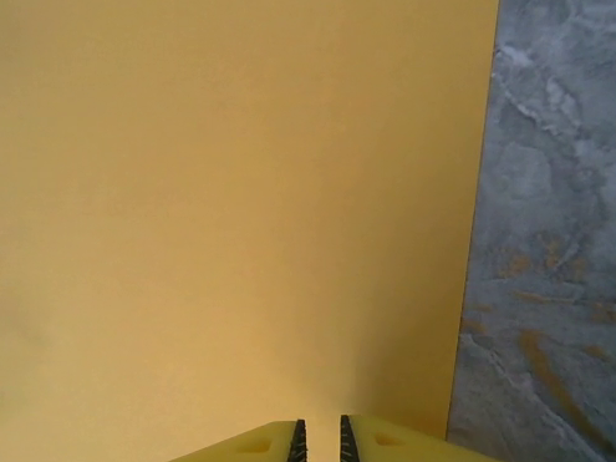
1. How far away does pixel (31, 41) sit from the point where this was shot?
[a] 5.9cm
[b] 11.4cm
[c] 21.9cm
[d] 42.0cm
b
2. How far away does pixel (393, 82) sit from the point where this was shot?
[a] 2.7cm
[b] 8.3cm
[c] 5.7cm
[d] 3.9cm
b
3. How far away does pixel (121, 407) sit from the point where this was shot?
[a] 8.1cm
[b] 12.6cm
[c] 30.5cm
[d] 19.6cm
b
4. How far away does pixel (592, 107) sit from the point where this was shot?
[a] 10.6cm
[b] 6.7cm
b
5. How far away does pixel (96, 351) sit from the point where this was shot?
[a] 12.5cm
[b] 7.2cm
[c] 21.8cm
a
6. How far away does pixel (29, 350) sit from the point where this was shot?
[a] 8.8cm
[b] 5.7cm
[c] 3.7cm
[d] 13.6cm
d
